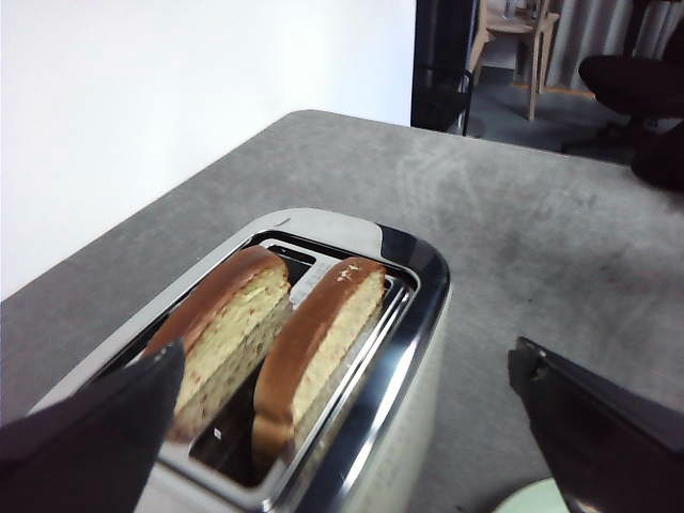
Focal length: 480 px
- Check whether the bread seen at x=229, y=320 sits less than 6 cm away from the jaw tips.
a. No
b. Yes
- a
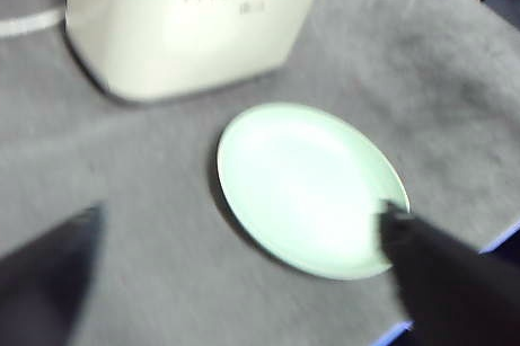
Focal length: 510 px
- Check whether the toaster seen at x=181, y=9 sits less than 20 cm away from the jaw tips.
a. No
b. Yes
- a
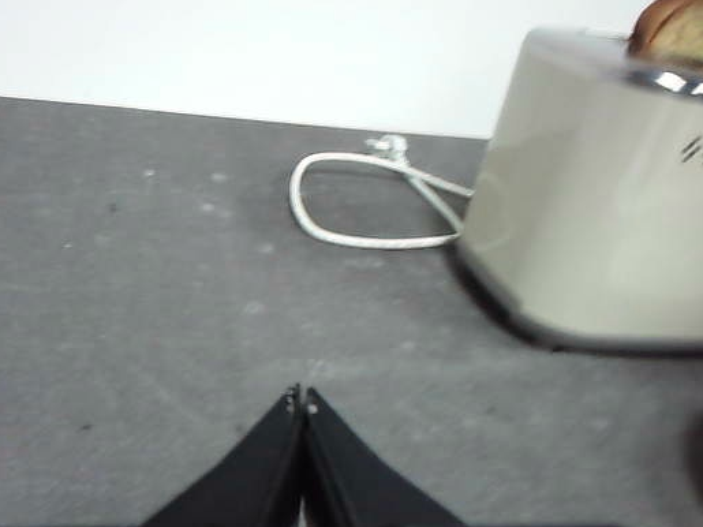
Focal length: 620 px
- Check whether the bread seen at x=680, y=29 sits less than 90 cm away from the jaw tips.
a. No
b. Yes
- b
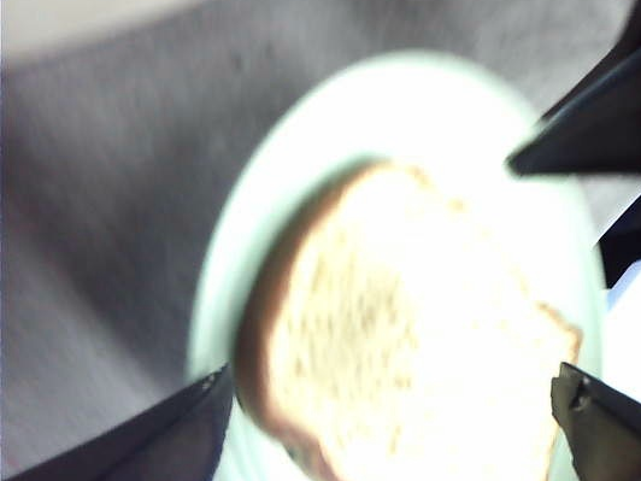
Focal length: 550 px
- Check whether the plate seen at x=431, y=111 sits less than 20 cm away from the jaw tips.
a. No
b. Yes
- b
